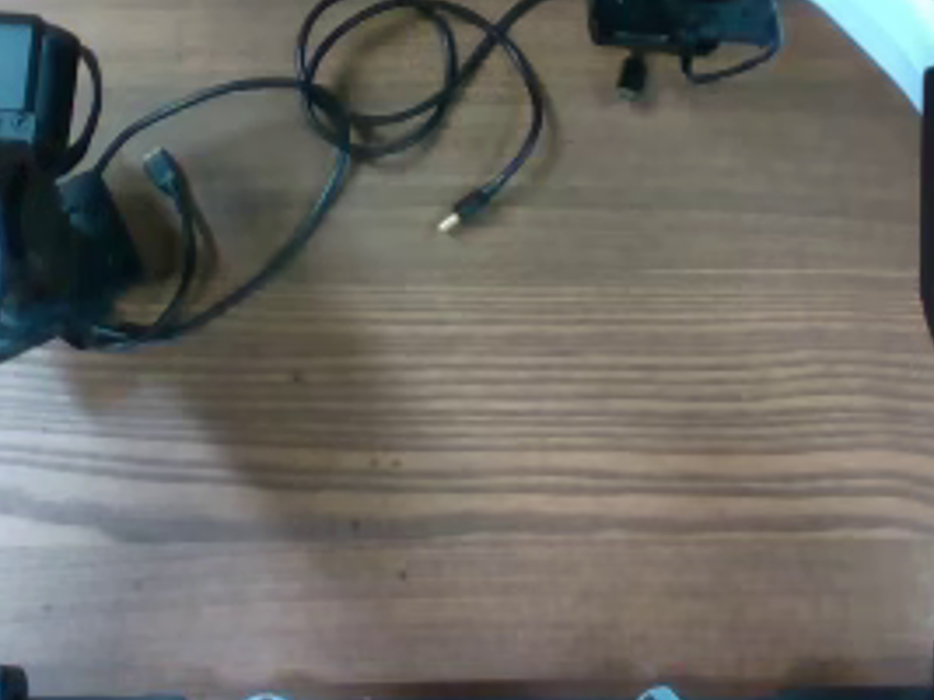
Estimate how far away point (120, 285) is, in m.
0.815
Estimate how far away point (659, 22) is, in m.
0.855
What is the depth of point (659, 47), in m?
0.873
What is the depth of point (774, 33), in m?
0.862
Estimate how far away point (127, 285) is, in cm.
81.5
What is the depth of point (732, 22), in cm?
86.0
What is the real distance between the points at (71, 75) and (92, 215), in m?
0.099
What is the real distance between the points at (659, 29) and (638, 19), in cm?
1.3
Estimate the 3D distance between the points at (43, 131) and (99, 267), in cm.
10.9
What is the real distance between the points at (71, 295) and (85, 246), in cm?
2.9
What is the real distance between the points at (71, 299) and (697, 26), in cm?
35.7
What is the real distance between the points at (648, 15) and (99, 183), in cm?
30.3
